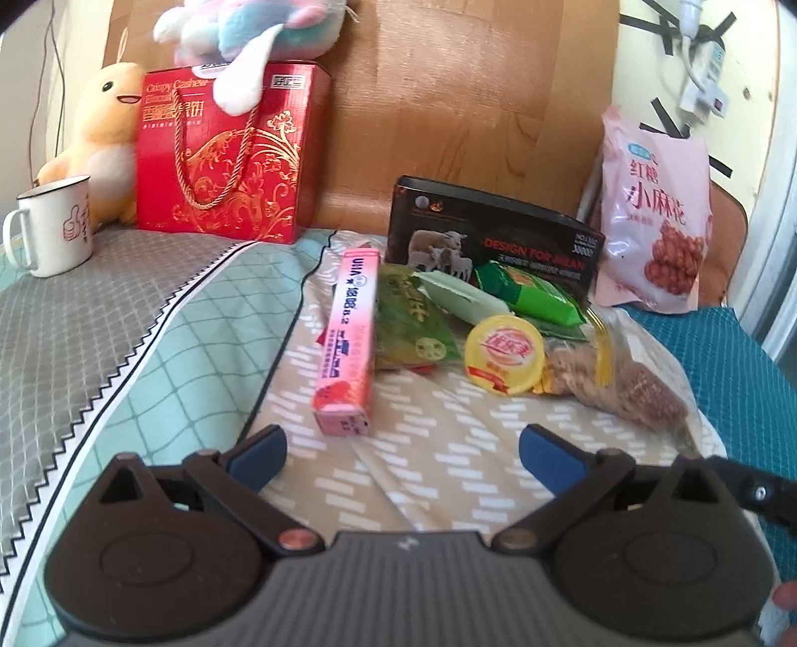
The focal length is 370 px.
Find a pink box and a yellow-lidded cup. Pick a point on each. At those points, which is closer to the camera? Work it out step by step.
Pink box: at (341, 403), depth: about 15.3 cm
Yellow-lidded cup: at (504, 349), depth: about 20.5 cm
Depths: 15.3 < 20.5
Closer: pink box
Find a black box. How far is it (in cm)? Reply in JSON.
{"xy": [449, 228], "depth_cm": 30.6}
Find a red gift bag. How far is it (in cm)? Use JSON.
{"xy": [211, 171], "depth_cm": 32.2}
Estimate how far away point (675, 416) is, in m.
0.186
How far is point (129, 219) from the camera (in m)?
0.344
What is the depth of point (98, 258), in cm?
26.1
